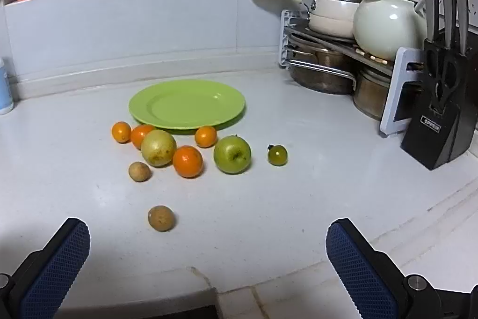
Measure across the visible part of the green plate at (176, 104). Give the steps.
Actual size ≈ 21.9 cm
Opposite edges: (129, 107), (245, 101)
Apparent size = √((245 - 129)² + (107 - 101)²) = 116 px
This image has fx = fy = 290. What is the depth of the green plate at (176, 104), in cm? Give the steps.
Distance from the camera = focal length · actual size / apparent size = 290 · 21.9 / 116 = 54.8 cm
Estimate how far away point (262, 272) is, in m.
0.25
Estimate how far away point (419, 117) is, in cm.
39.2
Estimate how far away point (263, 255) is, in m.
0.27
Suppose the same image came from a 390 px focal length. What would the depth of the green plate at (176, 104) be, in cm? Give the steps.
Distance from the camera = focal length · actual size / apparent size = 390 · 21.9 / 116 = 73.6 cm
